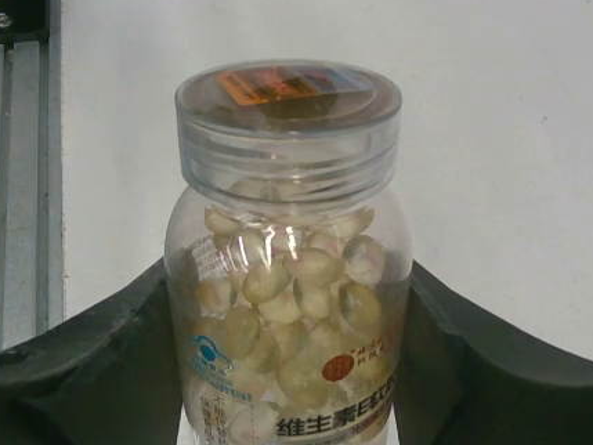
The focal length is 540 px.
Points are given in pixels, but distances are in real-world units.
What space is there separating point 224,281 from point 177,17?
452mm

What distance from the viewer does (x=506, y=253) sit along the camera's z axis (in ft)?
1.34

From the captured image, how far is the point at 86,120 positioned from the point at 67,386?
40.6cm

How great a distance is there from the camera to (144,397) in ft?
0.32

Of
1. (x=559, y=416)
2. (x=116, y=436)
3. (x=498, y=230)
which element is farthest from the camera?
(x=498, y=230)

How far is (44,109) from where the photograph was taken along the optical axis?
43.5 centimetres

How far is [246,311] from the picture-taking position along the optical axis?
3.68 inches

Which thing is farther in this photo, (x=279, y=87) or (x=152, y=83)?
(x=152, y=83)

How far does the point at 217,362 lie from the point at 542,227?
1.262 feet

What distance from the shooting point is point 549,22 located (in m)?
0.52

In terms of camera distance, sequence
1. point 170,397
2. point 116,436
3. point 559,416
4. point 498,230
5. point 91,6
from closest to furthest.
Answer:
point 559,416, point 116,436, point 170,397, point 498,230, point 91,6

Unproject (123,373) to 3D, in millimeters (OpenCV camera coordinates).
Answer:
(-27, 23, 84)

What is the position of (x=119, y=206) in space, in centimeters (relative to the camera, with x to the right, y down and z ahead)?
(-13.2, -1.2, 40.0)

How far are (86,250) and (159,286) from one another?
296 mm

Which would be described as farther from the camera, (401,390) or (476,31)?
(476,31)

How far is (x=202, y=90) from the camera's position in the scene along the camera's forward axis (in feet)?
0.30

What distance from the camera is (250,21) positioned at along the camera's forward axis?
49.2cm

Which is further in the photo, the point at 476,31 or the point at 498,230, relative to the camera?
the point at 476,31

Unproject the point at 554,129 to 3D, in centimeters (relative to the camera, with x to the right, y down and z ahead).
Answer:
(22.6, -8.2, 46.6)

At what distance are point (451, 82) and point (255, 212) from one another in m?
0.44

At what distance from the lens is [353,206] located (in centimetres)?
8.9

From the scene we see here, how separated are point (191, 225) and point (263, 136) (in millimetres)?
25

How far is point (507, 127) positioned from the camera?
1.517 feet
